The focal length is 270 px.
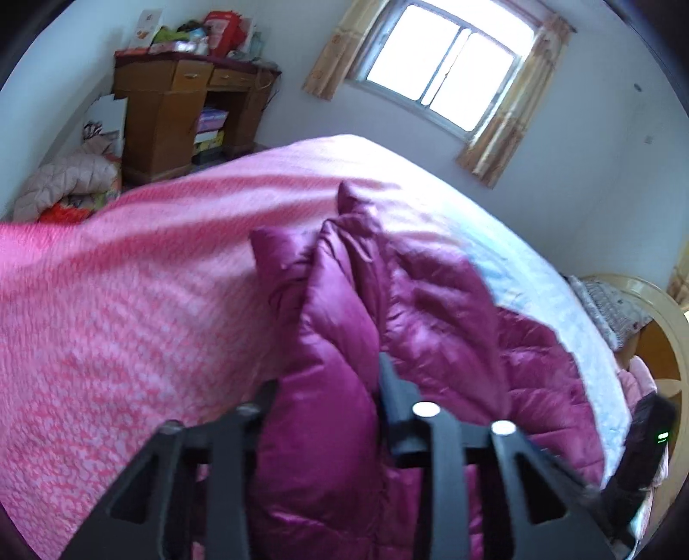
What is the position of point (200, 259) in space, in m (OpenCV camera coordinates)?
(-0.096, -0.023, 0.169)

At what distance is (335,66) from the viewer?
51.54 inches

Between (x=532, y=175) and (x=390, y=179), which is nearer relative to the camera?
(x=390, y=179)

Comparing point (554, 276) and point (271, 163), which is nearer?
point (271, 163)

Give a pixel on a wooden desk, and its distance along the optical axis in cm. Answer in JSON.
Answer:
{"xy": [181, 112], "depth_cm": 86.5}

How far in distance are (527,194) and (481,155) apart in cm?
53.6

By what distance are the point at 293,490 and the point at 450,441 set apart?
0.047 m

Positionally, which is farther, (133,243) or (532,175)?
(532,175)

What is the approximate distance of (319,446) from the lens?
6.9cm

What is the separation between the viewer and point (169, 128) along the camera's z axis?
0.865m

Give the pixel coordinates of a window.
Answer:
(444,65)

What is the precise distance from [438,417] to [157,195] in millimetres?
281

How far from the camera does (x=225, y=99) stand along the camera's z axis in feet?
4.196

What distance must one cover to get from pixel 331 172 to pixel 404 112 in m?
1.669

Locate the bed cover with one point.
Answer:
(129, 302)

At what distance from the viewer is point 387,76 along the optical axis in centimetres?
149.6

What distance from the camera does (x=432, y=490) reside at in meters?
0.048

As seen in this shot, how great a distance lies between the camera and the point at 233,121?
1400 millimetres

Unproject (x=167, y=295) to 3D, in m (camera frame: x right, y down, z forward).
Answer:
(-0.105, 0.002, 0.140)

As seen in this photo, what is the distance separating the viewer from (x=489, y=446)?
0.062m
